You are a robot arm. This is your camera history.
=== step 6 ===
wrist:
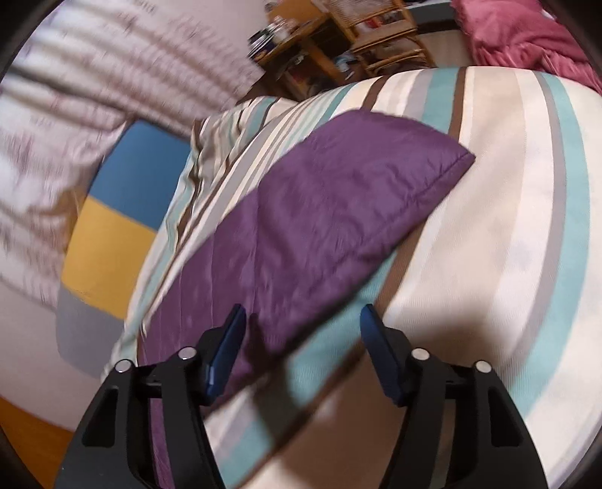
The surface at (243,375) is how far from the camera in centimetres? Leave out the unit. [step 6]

14.7

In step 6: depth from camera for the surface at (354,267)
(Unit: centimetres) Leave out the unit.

12.1

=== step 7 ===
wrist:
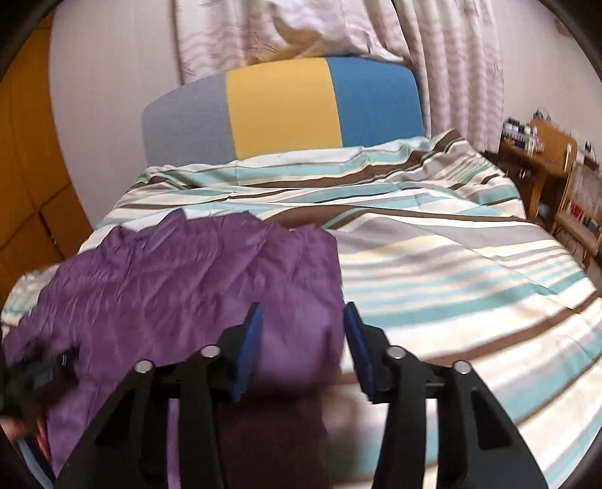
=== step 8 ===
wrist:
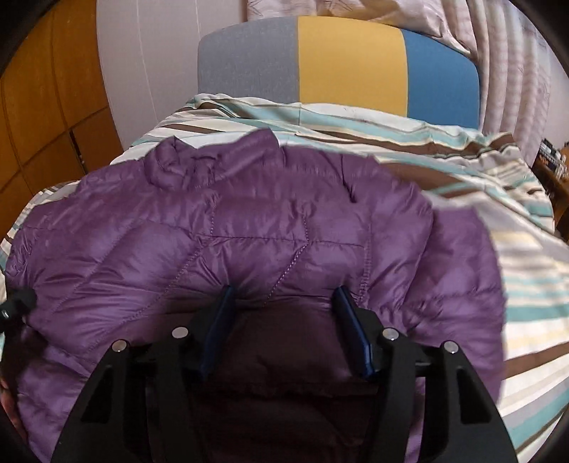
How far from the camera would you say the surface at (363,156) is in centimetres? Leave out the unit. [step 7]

72.1

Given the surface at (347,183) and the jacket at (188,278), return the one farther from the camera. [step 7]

surface at (347,183)

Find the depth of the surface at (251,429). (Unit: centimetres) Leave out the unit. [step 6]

13.7

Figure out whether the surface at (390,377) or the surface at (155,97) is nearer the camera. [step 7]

surface at (390,377)

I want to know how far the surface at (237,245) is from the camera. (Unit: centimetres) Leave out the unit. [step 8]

12.0

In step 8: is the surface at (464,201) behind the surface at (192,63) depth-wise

No.

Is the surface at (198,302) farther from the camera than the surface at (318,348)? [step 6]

Yes.

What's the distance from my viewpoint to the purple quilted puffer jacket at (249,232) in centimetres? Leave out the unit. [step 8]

12.3

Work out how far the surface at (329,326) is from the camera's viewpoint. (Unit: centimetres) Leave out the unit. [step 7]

16.6

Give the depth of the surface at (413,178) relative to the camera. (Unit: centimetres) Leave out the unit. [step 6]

11.5

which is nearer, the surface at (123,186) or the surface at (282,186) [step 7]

surface at (282,186)

